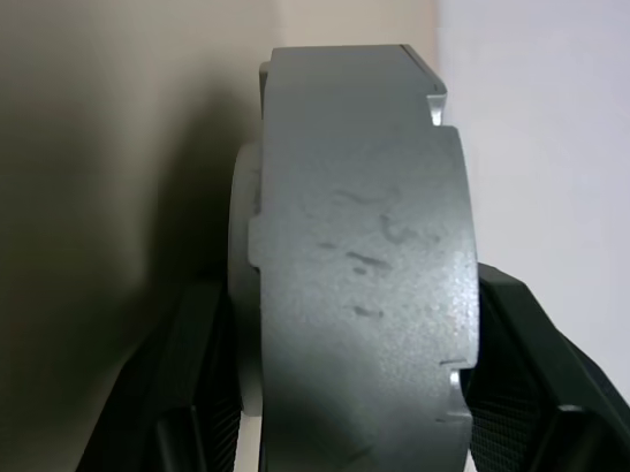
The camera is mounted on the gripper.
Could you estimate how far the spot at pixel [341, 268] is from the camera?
6.2 cm
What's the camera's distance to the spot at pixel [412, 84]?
7.7 cm
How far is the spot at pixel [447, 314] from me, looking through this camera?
6.3 cm
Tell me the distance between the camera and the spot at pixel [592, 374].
6.4 cm
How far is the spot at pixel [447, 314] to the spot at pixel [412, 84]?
3.9 cm
